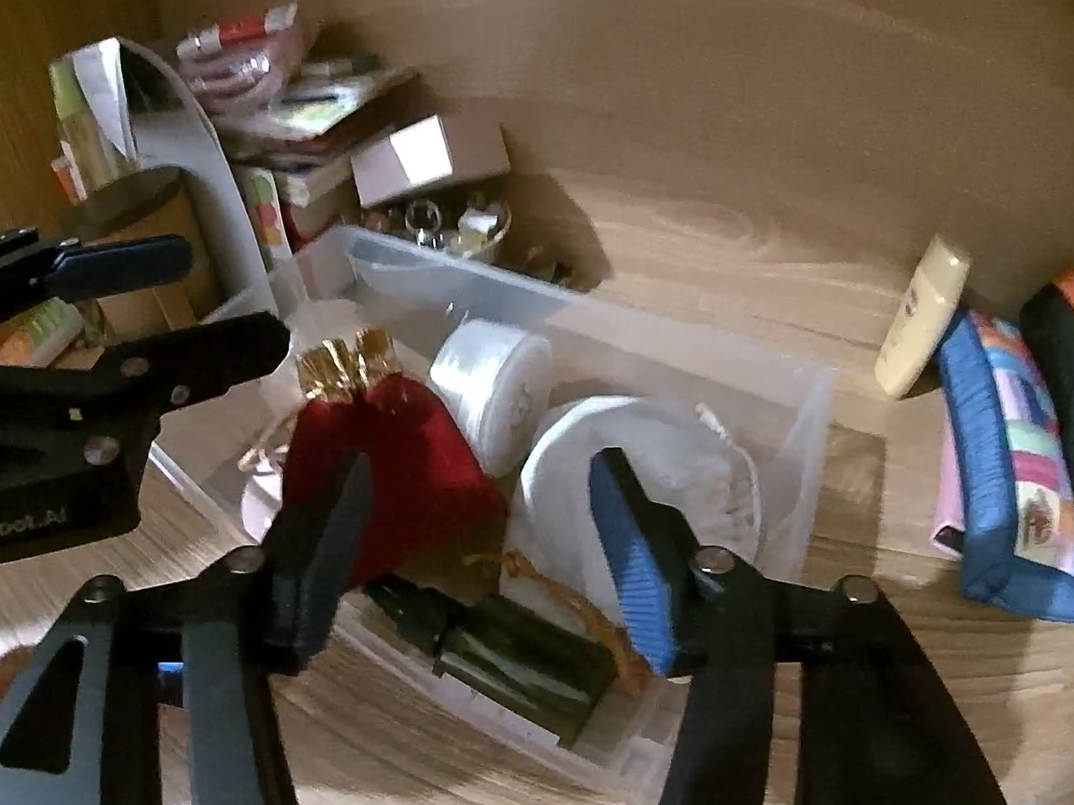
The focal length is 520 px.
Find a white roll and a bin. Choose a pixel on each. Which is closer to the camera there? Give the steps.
White roll: at (491, 389), depth ~ 19.6 cm
Bin: at (810, 448), depth ~ 14.2 cm
Comparison: 14.2 < 19.6
Answer: bin
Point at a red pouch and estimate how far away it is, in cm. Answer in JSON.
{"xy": [401, 471], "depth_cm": 18.6}
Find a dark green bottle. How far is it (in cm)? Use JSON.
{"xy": [525, 656], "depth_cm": 13.6}
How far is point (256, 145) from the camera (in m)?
0.270
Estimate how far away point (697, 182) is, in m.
0.281
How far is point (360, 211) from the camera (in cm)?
31.6
